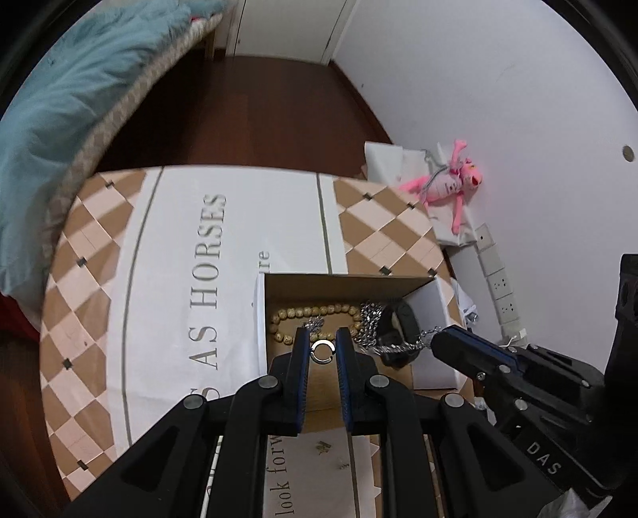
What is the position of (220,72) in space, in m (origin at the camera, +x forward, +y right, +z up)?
(1.196, -0.712, 1.409)

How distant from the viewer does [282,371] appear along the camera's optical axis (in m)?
0.090

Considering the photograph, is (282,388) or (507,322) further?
(507,322)

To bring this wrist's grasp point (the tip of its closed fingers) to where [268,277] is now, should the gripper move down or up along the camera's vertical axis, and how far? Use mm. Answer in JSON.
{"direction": "up", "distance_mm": 29}

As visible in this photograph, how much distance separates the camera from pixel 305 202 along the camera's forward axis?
31.5cm

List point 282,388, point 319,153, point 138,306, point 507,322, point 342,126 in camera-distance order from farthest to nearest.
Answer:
point 342,126 > point 319,153 > point 507,322 > point 138,306 > point 282,388

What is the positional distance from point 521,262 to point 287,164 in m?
0.966

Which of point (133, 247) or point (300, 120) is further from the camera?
point (300, 120)

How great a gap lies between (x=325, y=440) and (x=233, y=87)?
1700 millimetres

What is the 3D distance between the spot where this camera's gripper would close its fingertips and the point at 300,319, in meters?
0.119

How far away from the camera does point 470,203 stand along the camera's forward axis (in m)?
0.759

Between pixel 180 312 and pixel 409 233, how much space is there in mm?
323

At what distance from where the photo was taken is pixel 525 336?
0.559 m

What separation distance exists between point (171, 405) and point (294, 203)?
0.899 feet

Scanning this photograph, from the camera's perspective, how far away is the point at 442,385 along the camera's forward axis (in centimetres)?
20.9

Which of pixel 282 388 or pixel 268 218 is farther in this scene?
pixel 268 218

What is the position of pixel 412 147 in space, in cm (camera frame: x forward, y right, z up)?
(101.0, 44.3, 59.3)

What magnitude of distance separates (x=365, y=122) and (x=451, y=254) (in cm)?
102.4

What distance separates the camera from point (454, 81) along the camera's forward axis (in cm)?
66.3

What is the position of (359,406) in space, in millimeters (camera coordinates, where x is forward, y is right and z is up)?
(70, 13, -44)

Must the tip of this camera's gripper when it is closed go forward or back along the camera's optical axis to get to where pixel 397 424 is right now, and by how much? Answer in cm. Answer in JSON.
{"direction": "back", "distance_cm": 7.2}

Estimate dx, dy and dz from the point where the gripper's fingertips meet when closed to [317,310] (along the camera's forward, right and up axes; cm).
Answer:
(11.9, -0.3, -0.6)

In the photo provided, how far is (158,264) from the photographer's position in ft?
0.731

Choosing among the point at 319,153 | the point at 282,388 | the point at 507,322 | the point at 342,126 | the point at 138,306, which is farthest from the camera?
the point at 342,126

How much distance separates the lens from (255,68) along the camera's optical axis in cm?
133.0

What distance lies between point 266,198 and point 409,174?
74.2cm

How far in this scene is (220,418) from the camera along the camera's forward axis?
64 mm
